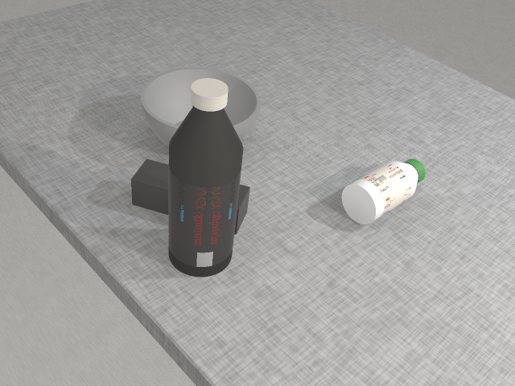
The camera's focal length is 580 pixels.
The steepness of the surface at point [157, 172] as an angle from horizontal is 0°.
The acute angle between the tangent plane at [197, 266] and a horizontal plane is 89°.
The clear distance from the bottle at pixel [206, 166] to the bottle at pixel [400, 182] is 14.2 centimetres.
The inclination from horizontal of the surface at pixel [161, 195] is 90°.
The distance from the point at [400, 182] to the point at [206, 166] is 26.2 centimetres.
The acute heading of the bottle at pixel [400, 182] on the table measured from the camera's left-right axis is 42°.
